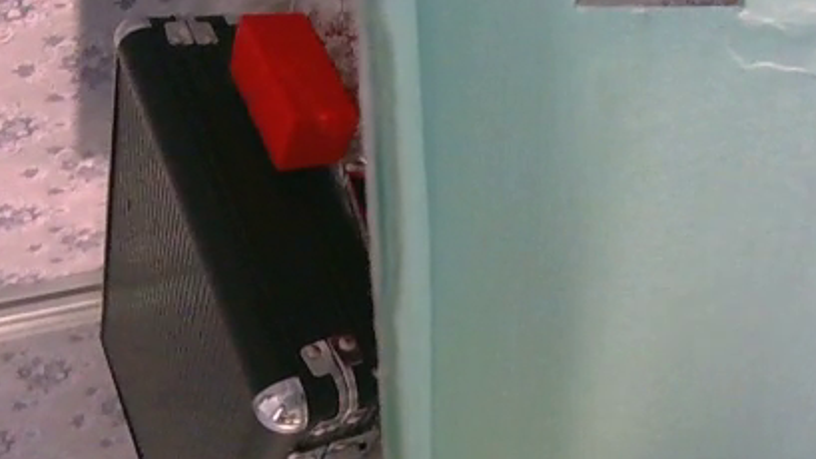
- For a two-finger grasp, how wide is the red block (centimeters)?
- 3.8 cm
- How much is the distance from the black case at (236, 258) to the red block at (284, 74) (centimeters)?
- 7.5 cm
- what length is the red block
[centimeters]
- 6.8 cm
